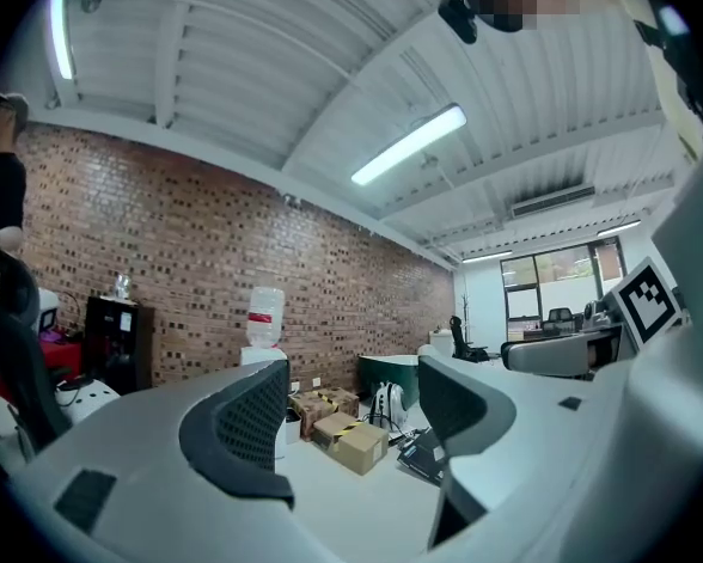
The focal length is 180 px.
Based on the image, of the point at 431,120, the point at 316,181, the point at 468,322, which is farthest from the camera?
the point at 468,322

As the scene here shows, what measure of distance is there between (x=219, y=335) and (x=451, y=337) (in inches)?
150.66

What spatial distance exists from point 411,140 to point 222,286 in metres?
2.000

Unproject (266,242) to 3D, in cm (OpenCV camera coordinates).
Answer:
(-85.9, -38.9, 168.8)

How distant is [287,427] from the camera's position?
1.221 meters

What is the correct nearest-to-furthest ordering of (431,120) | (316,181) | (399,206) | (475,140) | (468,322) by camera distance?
(431,120), (475,140), (316,181), (399,206), (468,322)

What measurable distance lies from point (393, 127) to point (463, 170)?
43.46 inches

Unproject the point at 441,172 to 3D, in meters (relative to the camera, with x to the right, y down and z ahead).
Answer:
(0.997, -1.196, 1.658)

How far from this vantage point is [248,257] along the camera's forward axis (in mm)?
1561

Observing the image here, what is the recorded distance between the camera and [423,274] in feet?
12.360

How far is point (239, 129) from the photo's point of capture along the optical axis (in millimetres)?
1368

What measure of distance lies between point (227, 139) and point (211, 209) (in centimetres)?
93.6

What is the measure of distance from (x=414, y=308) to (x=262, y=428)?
11.569 feet

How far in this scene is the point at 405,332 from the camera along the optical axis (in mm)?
3077

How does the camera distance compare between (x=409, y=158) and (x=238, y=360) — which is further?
(x=409, y=158)

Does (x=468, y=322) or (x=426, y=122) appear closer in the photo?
(x=426, y=122)

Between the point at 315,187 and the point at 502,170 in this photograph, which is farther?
the point at 315,187

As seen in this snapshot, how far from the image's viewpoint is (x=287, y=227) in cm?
185.6

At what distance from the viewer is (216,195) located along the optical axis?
1373 millimetres

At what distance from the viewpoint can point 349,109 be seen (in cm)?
125.1

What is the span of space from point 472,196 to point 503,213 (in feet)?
3.025

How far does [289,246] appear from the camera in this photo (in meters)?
1.858

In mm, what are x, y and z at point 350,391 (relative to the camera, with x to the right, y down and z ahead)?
(-13, 1426, 2148)
